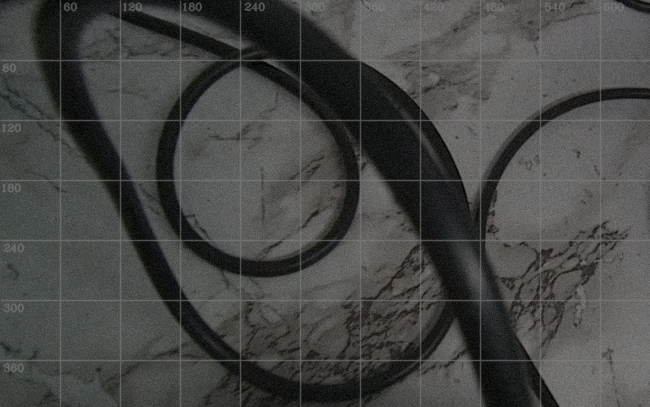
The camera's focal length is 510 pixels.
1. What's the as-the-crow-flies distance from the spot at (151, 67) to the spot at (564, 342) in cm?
That's roughly 17.6 centimeters.
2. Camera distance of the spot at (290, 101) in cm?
I'd estimate 20.9 centimeters.
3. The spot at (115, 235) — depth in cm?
It's roughly 18.7 centimeters from the lens.
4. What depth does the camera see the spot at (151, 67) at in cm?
I'd say 21.6 centimeters.
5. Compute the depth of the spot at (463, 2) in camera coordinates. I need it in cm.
23.4 centimeters or so.
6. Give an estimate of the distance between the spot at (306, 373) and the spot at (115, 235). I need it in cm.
Estimated: 7.3 centimeters.
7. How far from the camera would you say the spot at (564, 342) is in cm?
That's 16.2 centimeters.
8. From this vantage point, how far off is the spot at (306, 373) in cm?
16.4 centimeters.
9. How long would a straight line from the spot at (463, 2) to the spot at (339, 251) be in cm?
It comes to 13.1 centimeters.
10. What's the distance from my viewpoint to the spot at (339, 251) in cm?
Maybe 18.1 centimeters.
